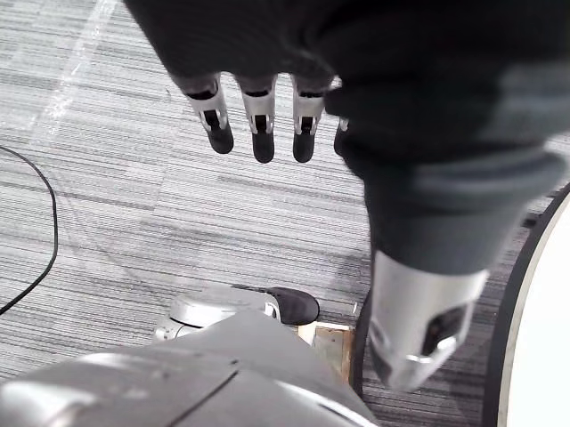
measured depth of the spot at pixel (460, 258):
6.5 cm
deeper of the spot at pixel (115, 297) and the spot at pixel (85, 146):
The spot at pixel (85, 146)
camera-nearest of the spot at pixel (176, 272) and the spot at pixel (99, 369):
The spot at pixel (99, 369)
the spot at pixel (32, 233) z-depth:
56.8 cm
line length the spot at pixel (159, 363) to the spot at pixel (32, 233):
65.1 cm
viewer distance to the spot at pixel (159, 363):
13.5 cm
